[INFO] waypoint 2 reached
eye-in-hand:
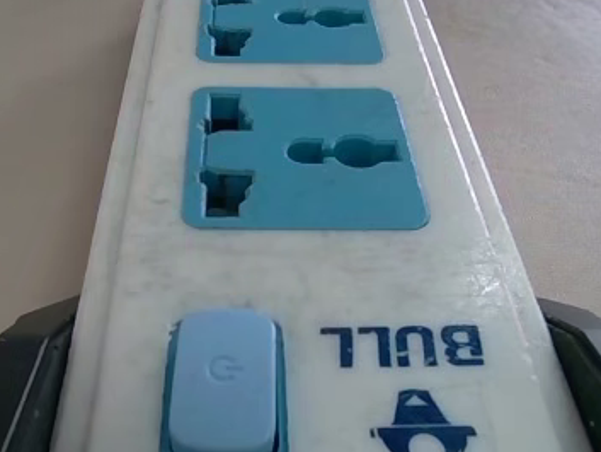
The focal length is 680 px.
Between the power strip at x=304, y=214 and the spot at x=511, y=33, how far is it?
The vector from the spot at x=511, y=33 to the power strip at x=304, y=214 has a length of 131 mm.
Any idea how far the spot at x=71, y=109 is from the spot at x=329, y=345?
The 3D distance between the spot at x=71, y=109 and the spot at x=329, y=345 comes to 107 mm.
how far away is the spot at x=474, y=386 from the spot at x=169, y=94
The segment joining the spot at x=169, y=94 and the spot at x=474, y=386 has a length of 67 mm.
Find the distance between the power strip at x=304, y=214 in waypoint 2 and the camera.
The range from the camera to the power strip at x=304, y=214 in waypoint 2 is 91 mm.
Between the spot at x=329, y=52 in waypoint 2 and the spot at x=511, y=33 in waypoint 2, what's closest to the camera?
Comparing how far the spot at x=329, y=52 in waypoint 2 and the spot at x=511, y=33 in waypoint 2 are from the camera, the nearer is the spot at x=329, y=52 in waypoint 2.
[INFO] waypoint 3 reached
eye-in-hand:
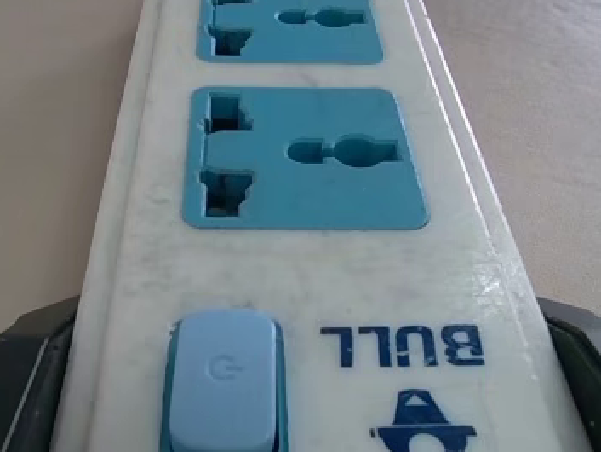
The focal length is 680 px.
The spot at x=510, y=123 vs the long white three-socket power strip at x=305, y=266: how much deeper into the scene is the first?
The spot at x=510, y=123 is more remote from the camera than the long white three-socket power strip at x=305, y=266 by 84 mm.
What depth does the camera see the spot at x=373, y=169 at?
The depth of the spot at x=373, y=169 is 97 mm.
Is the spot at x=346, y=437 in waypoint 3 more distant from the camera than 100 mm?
No
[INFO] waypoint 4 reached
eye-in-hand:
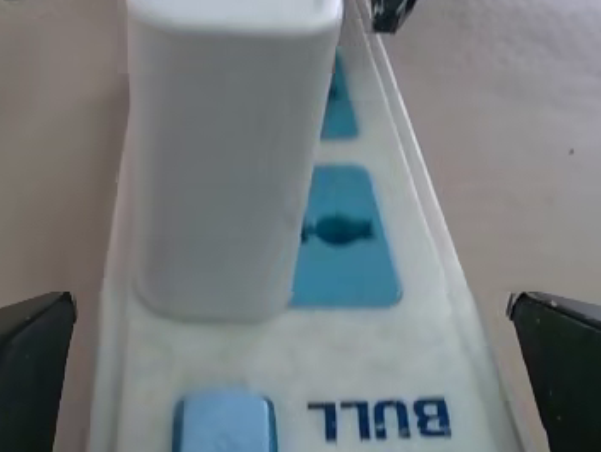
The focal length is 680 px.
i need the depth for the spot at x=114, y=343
The range from the camera to the spot at x=114, y=343 is 94 mm.
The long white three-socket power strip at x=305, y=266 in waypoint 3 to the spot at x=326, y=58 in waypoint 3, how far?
The distance of the long white three-socket power strip at x=305, y=266 in waypoint 3 from the spot at x=326, y=58 in waypoint 3 is about 48 mm.
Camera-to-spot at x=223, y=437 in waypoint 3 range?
The spot at x=223, y=437 in waypoint 3 is at a depth of 63 mm.
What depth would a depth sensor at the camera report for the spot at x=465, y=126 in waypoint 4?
The spot at x=465, y=126 in waypoint 4 sits 197 mm from the camera.
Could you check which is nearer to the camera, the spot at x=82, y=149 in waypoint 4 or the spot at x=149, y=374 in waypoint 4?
Measured from the camera, the closer of the spot at x=82, y=149 in waypoint 4 and the spot at x=149, y=374 in waypoint 4 is the spot at x=149, y=374 in waypoint 4.
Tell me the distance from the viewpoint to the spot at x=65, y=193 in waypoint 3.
The camera is separated from the spot at x=65, y=193 in waypoint 3 by 134 mm.
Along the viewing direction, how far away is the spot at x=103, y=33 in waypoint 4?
The distance from the camera to the spot at x=103, y=33 in waypoint 4 is 213 mm.
